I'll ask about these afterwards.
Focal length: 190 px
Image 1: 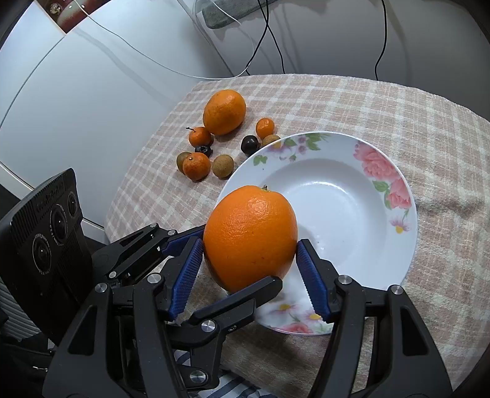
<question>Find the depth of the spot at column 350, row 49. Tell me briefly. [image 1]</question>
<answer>I'd say 27.4 cm.</answer>
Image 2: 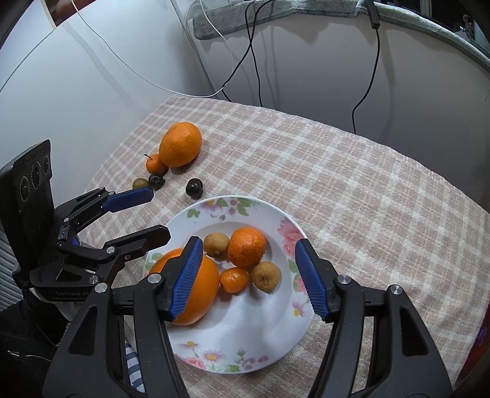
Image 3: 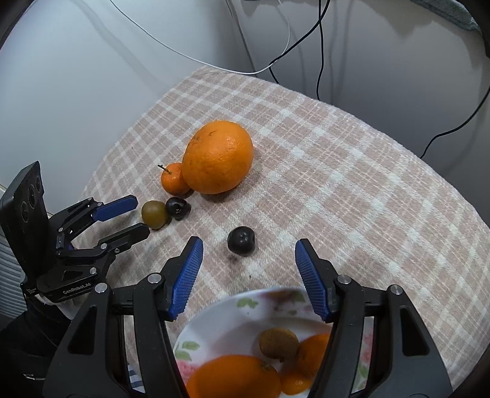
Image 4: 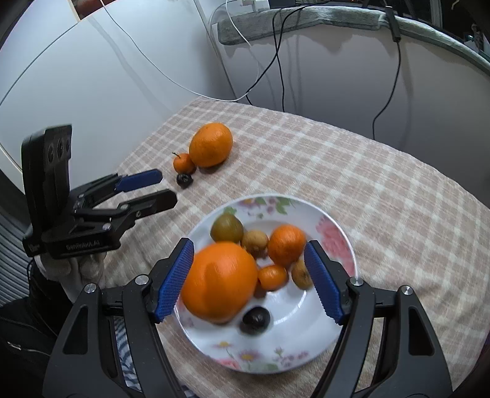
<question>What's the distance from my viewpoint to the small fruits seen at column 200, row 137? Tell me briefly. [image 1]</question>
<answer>I'd estimate 28.5 cm.</answer>
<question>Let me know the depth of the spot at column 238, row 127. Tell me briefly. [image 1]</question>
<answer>28.5 cm or so.</answer>
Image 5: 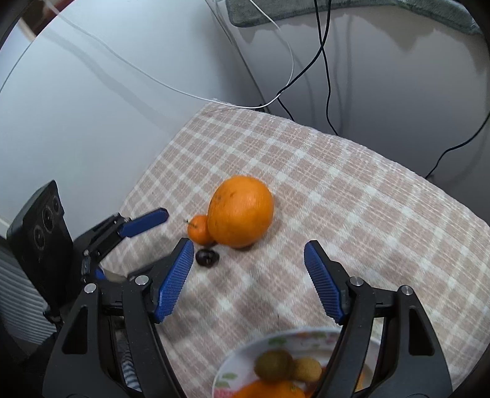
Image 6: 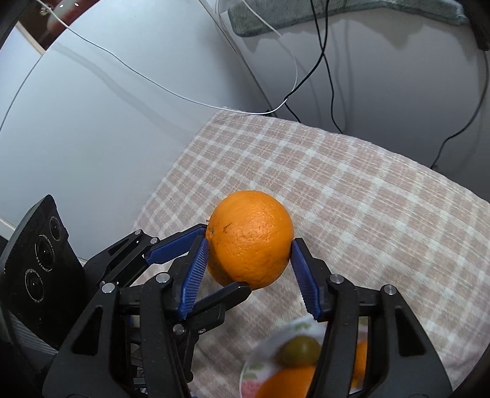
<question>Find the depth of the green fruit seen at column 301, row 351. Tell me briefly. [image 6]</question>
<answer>About 11.3 cm.</answer>
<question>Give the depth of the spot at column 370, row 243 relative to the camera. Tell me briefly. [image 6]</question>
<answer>I'd say 16.2 cm.</answer>
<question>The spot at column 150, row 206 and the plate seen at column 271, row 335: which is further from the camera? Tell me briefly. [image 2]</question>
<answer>The spot at column 150, row 206, by depth.</answer>
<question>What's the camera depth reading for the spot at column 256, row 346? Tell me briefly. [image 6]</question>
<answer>16.5 cm from the camera.</answer>
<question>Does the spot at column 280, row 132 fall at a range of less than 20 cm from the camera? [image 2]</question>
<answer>nope</answer>
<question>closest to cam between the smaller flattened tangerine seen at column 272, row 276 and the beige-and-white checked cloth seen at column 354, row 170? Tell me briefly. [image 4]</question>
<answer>Pretty sure it's the smaller flattened tangerine.</answer>
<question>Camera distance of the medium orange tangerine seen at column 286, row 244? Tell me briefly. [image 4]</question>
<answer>The camera is 16.0 cm from the medium orange tangerine seen at column 286, row 244.</answer>
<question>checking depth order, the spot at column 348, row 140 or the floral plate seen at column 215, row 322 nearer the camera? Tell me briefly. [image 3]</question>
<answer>The floral plate seen at column 215, row 322, it seems.</answer>
